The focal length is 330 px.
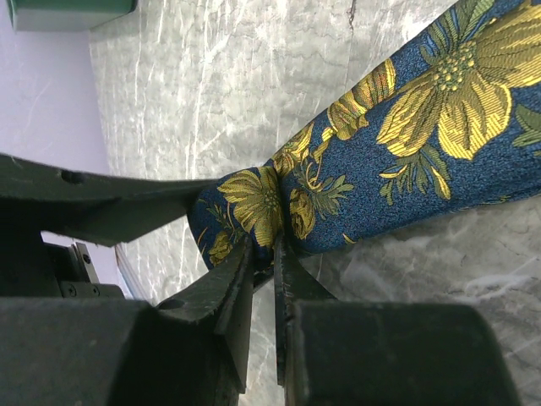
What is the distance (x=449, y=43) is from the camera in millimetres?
83

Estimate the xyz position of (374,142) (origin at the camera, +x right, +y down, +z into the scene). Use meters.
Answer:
(0.028, -0.017, 0.097)

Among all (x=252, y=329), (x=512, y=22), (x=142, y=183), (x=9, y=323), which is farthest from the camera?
(x=252, y=329)

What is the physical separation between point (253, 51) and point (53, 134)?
0.520 m

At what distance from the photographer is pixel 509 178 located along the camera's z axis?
73 millimetres

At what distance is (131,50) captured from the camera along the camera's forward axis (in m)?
0.313

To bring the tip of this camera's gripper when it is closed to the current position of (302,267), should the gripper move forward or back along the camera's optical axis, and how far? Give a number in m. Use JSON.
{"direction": "back", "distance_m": 0.047}

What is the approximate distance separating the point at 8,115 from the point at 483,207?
628mm

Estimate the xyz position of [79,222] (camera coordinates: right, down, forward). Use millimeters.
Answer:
(-86, 9, 143)

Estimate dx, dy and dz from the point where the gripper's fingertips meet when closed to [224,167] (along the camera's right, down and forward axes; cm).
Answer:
(-2.7, -3.9, 5.5)

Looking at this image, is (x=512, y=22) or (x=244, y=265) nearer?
(x=512, y=22)

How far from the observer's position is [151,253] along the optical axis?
426 millimetres

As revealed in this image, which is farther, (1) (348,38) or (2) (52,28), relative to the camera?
(2) (52,28)

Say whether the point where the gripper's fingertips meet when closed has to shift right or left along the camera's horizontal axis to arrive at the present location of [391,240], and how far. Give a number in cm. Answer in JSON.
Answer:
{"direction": "right", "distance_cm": 4.4}

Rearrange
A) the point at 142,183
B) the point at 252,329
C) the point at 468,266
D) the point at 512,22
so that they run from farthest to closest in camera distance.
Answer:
the point at 252,329 > the point at 142,183 > the point at 468,266 > the point at 512,22

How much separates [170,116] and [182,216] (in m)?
0.112

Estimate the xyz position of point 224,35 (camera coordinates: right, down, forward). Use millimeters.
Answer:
(-28, -87, 173)

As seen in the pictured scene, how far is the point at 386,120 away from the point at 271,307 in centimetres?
13.5

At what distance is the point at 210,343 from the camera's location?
0.076m

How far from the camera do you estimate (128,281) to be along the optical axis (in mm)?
631

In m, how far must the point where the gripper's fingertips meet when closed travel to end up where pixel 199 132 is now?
0.109

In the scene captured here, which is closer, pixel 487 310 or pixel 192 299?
pixel 487 310

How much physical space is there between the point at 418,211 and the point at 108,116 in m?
0.487

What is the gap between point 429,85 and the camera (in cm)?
8.5

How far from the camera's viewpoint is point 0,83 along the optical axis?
47.5 cm

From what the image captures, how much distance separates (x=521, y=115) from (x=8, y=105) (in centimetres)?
63.1

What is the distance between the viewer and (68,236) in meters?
0.154
